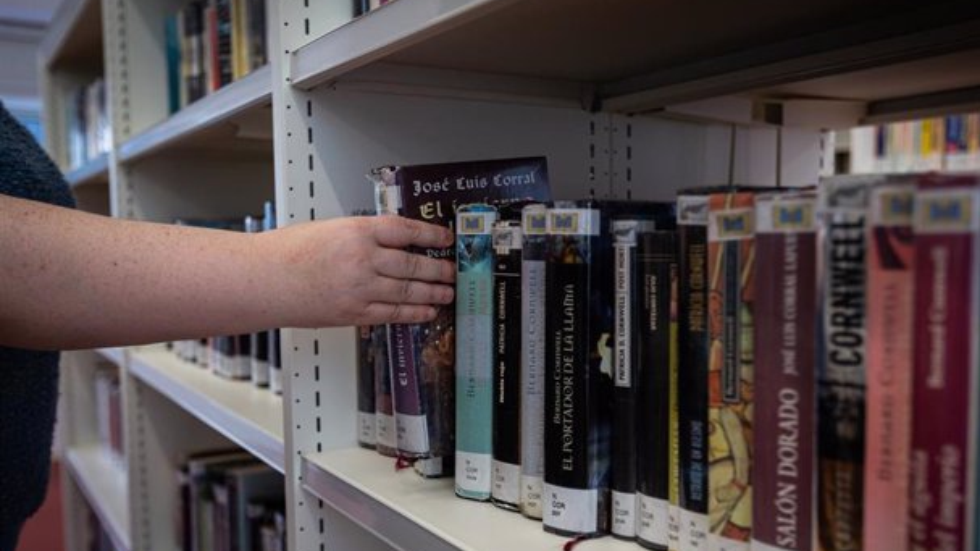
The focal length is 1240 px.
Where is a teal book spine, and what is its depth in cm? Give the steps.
Position in the image: (475, 349)
Edge pixels: (475, 204), (475, 498)
Size in pixels = 498 − 204 = 294 px
Real size ≈ 21.4 cm
Distance = focal length × real size ÷ size in pixels = 1240 × 21.4 ÷ 294 = 90.3 cm
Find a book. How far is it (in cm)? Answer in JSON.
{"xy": [887, 424], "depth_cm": 64.0}
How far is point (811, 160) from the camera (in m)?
1.322
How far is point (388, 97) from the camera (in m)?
1.062
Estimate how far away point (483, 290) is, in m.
0.894
